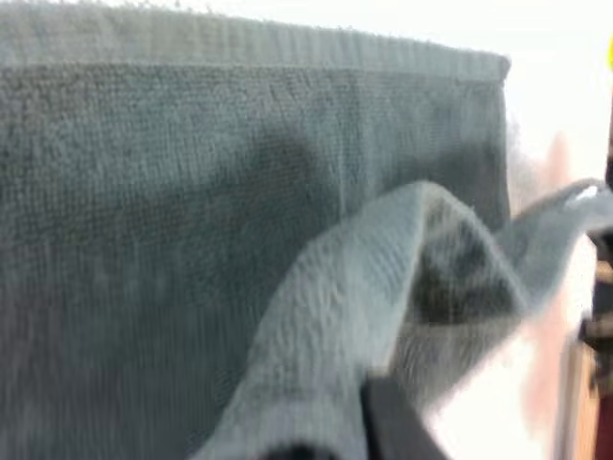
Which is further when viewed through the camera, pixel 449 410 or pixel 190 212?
pixel 449 410

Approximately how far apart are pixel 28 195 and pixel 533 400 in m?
0.43

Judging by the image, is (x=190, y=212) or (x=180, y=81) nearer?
(x=190, y=212)

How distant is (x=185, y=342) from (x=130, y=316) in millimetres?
14

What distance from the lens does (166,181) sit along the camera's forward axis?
12.4cm

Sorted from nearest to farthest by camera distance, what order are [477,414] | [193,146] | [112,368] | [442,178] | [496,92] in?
[112,368], [193,146], [442,178], [496,92], [477,414]

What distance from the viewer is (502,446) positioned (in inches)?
16.43

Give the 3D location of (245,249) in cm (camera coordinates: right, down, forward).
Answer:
(-1.6, 0.2, 12.4)

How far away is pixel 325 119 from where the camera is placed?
7.94 inches

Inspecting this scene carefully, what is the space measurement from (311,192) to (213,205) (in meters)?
0.06

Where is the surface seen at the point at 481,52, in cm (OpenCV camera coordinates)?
(8.1, -9.5, 29.7)

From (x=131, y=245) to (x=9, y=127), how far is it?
41 millimetres

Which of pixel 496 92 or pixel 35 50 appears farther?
pixel 496 92

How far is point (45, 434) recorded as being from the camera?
0.306ft

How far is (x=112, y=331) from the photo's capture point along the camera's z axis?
0.10 metres

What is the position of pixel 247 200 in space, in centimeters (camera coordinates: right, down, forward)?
(-1.6, -0.9, 13.3)

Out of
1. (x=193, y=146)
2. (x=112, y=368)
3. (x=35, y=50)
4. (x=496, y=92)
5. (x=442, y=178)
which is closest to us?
(x=112, y=368)

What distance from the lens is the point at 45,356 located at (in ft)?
0.30

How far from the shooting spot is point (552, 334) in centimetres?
47.8

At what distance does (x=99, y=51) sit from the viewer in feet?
0.43

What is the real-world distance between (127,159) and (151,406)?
0.06 metres

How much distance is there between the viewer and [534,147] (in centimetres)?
38.5

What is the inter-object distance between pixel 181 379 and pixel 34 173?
0.05 m
